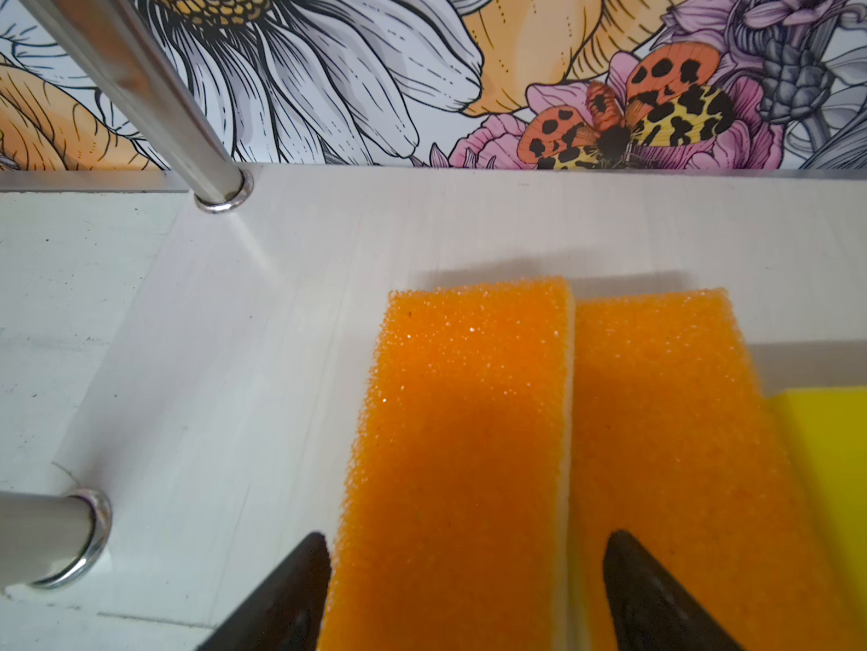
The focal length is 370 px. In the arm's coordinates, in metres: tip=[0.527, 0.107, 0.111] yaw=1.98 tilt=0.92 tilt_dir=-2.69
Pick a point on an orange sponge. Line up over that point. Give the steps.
Orange sponge: at (451, 437)
Spot straight below the gripper: (475, 543)
Error right in the image: about -0.006 m
Error up in the image: about 0.028 m
Image right, in the arm's axes = (cos(yaw), sin(yaw)) = (cos(1.98), sin(1.98)) = (-0.398, 0.917)
Image up, in the arm's axes = (-sin(yaw), cos(yaw)) = (-0.917, -0.398)
Move = error right * image right + error up * image up = -0.006 * (-0.398, 0.917) + 0.028 * (-0.917, -0.398) = (-0.023, -0.017) m
New position = tip + move = (0.527, 0.107) + (-0.023, -0.017) = (0.504, 0.090) m
Distance to move = sqrt((-0.023)^2 + (-0.017)^2) = 0.029 m
Already lined up (within 0.02 m)? 0.029 >= 0.02, so no
